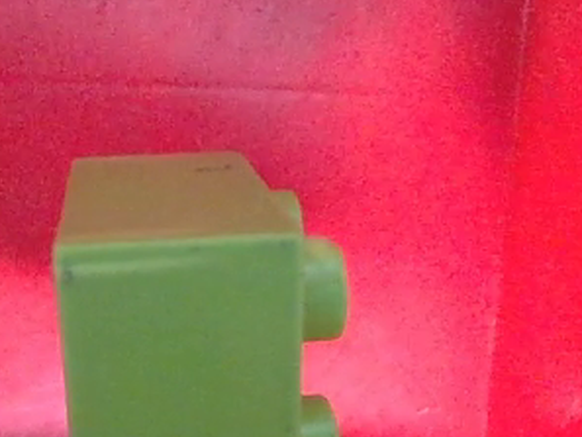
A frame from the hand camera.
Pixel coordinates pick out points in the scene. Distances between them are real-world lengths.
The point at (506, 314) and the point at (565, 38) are 5 cm apart.
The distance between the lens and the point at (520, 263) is 14 cm.
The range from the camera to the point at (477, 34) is 14 cm.
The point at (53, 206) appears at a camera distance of 12 cm.
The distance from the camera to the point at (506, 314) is 14 cm.
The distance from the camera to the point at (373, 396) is 14 cm.
